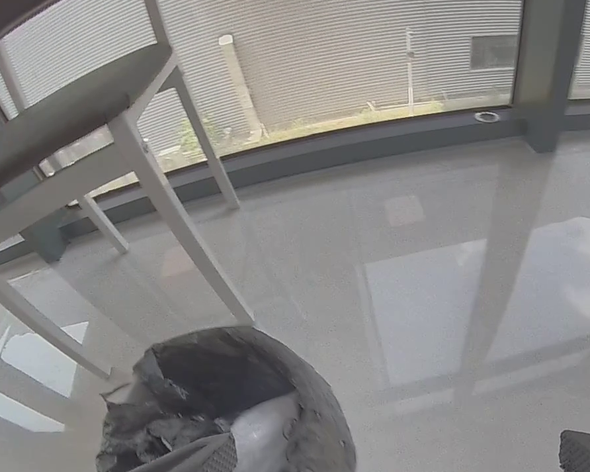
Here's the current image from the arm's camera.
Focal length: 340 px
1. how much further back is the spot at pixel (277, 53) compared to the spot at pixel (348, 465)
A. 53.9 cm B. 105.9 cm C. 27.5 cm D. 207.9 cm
A. 53.9 cm
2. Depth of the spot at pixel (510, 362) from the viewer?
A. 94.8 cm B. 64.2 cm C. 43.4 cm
C. 43.4 cm
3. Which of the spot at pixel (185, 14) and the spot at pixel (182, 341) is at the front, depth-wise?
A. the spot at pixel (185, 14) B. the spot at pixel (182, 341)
B. the spot at pixel (182, 341)
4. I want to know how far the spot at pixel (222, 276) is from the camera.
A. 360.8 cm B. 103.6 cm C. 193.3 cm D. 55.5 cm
D. 55.5 cm
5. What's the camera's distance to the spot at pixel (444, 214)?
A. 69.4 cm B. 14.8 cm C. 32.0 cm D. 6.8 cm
A. 69.4 cm
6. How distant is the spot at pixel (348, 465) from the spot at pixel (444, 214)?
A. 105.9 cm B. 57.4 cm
B. 57.4 cm
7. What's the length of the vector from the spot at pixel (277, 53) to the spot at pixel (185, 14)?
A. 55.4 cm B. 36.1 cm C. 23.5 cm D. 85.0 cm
C. 23.5 cm
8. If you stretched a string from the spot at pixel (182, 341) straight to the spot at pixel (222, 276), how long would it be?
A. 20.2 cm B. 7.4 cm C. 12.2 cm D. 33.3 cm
A. 20.2 cm
